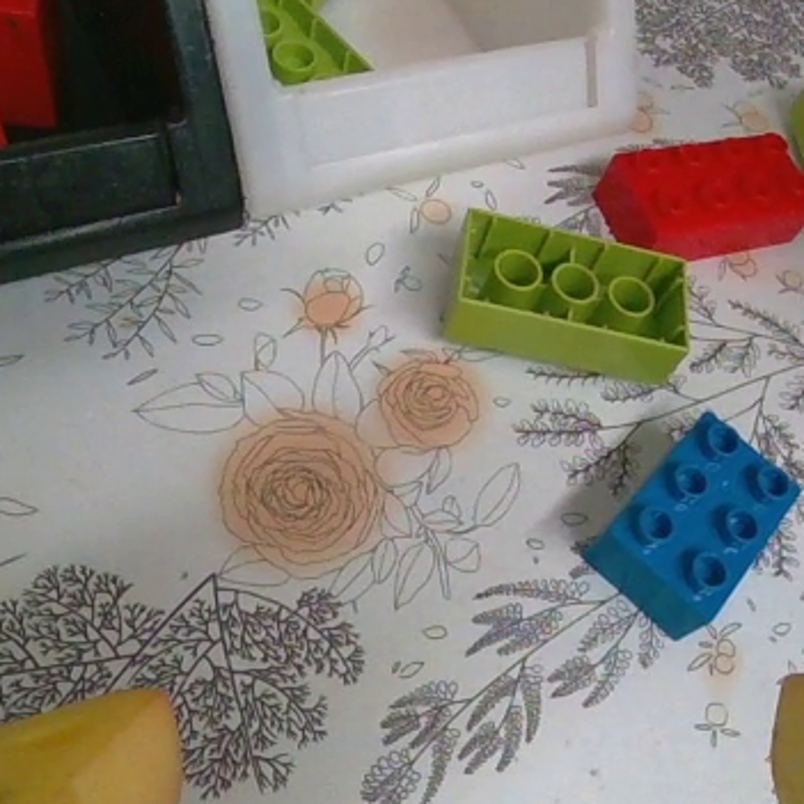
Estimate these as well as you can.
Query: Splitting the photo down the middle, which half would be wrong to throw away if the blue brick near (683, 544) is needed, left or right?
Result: right
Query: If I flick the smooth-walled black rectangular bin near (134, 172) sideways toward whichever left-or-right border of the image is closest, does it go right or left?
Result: left
